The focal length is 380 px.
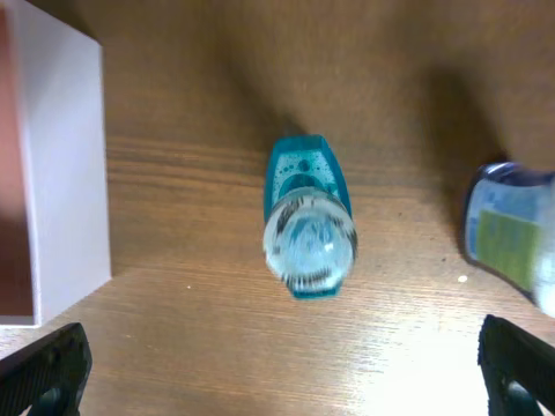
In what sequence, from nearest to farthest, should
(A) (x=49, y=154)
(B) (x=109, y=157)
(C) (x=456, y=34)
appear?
(A) (x=49, y=154) → (C) (x=456, y=34) → (B) (x=109, y=157)

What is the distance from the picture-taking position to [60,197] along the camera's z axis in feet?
0.778

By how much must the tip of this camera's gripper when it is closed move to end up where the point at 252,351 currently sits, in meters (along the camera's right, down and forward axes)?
(-0.019, 0.087, 0.221)

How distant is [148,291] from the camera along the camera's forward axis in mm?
312

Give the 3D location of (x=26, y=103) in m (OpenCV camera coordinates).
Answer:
(-0.140, -0.058, 0.204)

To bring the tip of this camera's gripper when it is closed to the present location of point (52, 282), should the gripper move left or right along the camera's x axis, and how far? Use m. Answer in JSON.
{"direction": "left", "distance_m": 0.139}

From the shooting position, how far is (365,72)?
10.99 inches

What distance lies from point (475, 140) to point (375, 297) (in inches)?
5.62

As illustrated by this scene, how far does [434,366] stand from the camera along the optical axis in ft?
1.017

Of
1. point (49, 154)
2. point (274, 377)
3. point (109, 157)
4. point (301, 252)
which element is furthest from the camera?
point (274, 377)

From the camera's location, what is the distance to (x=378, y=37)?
275mm

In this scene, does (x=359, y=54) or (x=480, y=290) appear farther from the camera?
(x=480, y=290)

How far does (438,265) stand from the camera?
0.975 feet

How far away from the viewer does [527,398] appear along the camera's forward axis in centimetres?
7.1

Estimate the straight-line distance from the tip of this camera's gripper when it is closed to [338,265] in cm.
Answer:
3.8

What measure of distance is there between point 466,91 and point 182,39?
0.216 metres

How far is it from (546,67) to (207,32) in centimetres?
24.9

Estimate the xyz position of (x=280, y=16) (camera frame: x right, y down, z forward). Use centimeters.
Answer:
(0.2, -14.2, 27.6)

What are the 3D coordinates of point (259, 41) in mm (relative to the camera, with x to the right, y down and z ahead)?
(-14, -125, 279)

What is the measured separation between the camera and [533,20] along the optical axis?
26.9cm

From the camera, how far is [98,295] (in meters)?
0.315

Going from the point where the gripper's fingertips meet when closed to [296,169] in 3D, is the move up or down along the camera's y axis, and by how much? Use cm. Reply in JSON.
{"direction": "up", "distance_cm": 5.1}

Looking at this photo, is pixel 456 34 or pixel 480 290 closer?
pixel 456 34

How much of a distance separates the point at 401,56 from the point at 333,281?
21.6 centimetres

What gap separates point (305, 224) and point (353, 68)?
0.199m

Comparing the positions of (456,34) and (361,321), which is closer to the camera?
(456,34)

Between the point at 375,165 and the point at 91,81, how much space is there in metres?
0.221
